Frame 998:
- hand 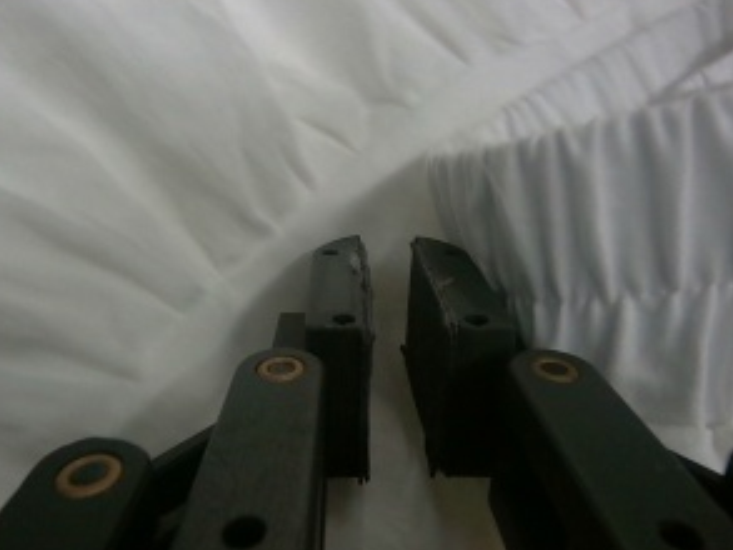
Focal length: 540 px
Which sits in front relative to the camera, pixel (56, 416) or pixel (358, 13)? Pixel (56, 416) sits closer.
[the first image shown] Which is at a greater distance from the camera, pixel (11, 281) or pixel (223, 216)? Pixel (223, 216) is deeper.
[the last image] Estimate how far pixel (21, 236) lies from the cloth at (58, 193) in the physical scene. That's roughly 1.3 centimetres.
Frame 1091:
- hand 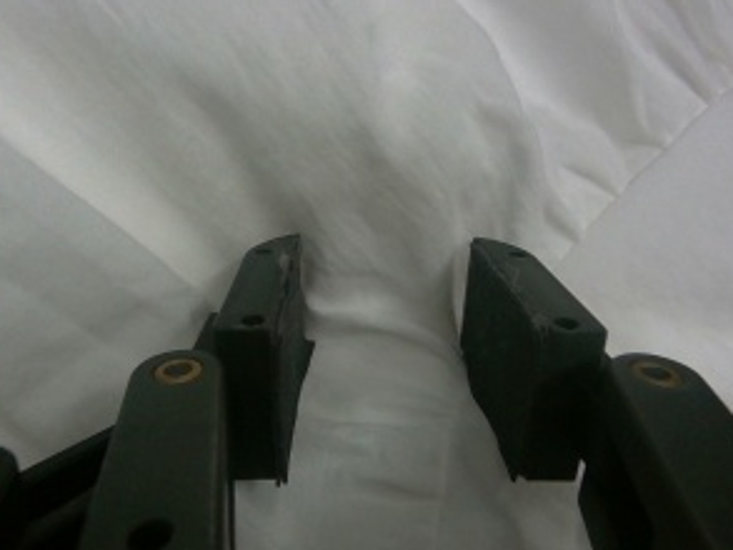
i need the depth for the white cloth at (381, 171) Approximately 12.2 centimetres.
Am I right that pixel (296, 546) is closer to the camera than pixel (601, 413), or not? no
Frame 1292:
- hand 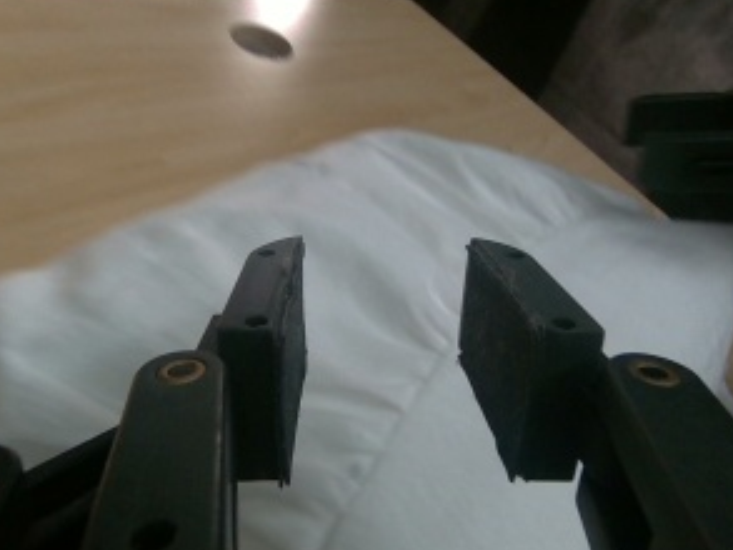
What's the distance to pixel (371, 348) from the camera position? Roughly 25.5 centimetres from the viewpoint.
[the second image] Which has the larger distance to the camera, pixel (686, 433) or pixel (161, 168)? I'd go with pixel (161, 168).
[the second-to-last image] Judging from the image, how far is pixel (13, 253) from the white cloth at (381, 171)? About 7.5 centimetres.
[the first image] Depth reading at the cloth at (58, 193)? Maybe 11.1 centimetres.
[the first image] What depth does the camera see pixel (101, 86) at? Somewhere near 12.2 centimetres.
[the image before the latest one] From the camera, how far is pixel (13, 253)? Estimated at 9.2 centimetres.
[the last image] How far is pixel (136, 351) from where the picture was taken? 21.1 centimetres, roughly.
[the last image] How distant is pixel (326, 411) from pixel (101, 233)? Around 13.1 centimetres.
